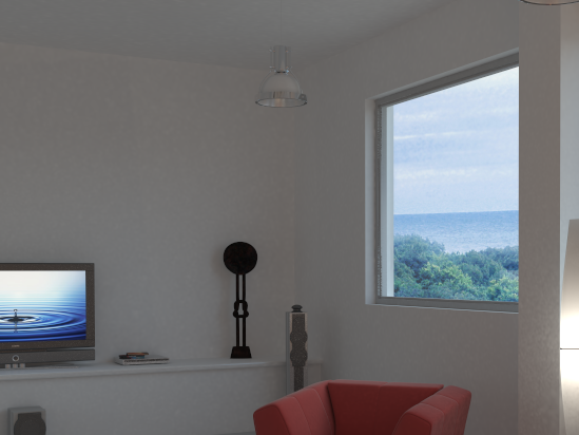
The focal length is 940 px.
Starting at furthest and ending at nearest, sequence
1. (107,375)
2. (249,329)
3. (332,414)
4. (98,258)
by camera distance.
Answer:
1. (249,329)
2. (98,258)
3. (107,375)
4. (332,414)

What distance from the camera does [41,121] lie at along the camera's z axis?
8.63 metres

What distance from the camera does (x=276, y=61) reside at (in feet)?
22.4

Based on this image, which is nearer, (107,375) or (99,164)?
(107,375)

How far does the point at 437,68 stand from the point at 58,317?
154 inches

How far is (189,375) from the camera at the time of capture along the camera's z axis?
332 inches

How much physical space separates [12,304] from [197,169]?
218 centimetres

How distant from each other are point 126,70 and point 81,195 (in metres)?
1.25

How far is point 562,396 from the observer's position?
16.8 feet

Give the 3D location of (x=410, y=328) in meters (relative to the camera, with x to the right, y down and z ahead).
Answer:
(0.98, 0.90, 7.49)

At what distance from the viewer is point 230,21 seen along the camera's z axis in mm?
7731

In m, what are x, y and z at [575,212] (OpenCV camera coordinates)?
(1.75, -0.03, 5.65)

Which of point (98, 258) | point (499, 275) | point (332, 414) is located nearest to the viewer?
point (332, 414)

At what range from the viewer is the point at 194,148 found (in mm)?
9204

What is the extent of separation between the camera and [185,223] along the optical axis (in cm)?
912

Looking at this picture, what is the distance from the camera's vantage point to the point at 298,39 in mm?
8280

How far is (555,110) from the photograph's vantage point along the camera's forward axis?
18.6 ft

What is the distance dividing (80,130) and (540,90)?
14.9 feet

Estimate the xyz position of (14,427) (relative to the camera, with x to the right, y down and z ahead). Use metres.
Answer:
(-2.18, 1.66, 7.47)

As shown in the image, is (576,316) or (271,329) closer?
(576,316)

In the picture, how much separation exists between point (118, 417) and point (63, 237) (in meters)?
1.73

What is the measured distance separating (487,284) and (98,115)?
13.3 feet

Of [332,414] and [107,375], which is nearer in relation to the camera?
[332,414]
